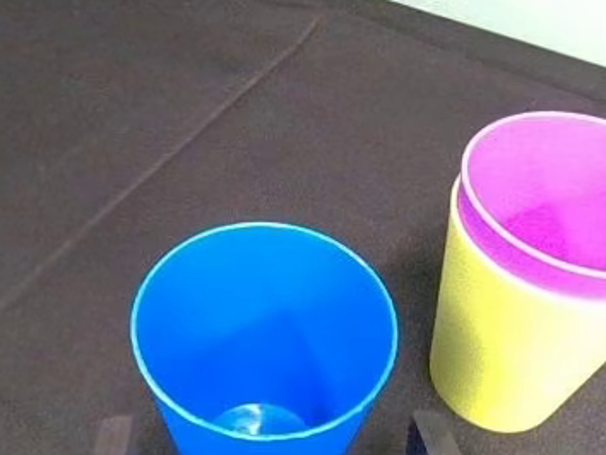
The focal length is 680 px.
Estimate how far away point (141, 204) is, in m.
0.309
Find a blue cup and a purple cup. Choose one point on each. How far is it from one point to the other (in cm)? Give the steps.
Blue cup: at (266, 370), depth ≈ 22.3 cm
Purple cup: at (591, 202), depth ≈ 20.8 cm
Gap in the image plane ≈ 11.4 cm
Depth gap = 22.3 − 20.8 = 1.5 cm
Straight-line distance = √(gap in the image plane² + depth gap²) = √(11.4² + 1.5²) = 11.5 cm
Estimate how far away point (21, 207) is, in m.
0.308
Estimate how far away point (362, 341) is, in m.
0.181
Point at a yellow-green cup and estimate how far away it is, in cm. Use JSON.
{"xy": [526, 344], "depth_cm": 18.4}
